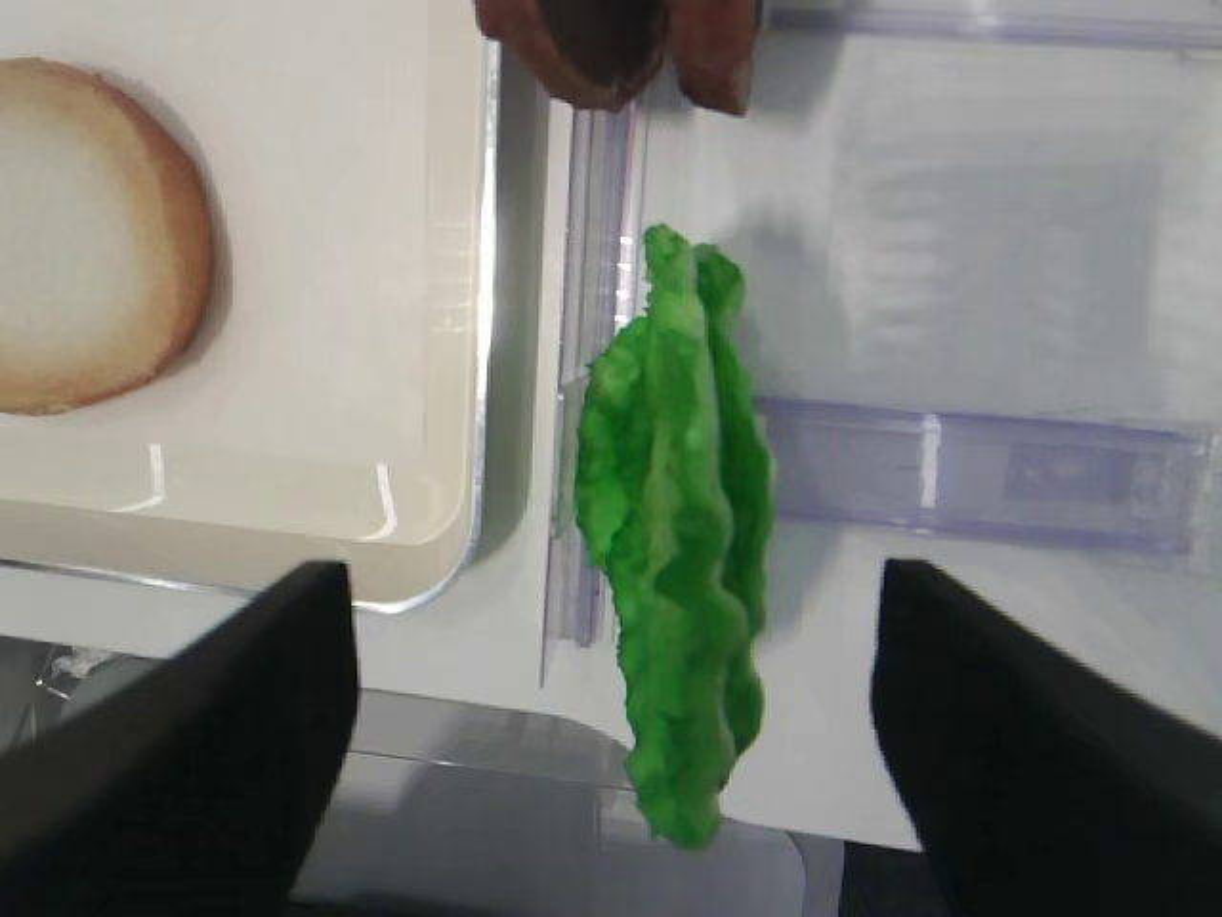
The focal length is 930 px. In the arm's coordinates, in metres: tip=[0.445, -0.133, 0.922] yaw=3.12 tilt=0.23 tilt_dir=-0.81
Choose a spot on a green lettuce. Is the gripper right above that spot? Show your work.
Green lettuce: pixel (680, 518)
Going straight down, the gripper lands at: (631, 572)
Offset right in the picture ≈ 0.007 m
Offset up in the picture ≈ 0.009 m
Picture right, in the arm's axes = (cos(yaw), sin(yaw)) = (cos(3.12), sin(3.12)) = (-1.000, 0.022)
Picture up, in the arm's axes = (-sin(yaw), cos(yaw)) = (-0.022, -1.000)
Move = offset right × picture right + offset up × picture up = 0.007 × (-1.000, 0.022) + 0.009 × (-0.022, -1.000) = (-0.007, -0.009) m
Target = tip + move = (0.445, -0.133) + (-0.007, -0.009) = (0.438, -0.142) m
Distance to move = √((-0.007)² + (-0.009)²) = 0.011 m
Lined up (within 0.02 m)? 0.011 < 0.02, so yes
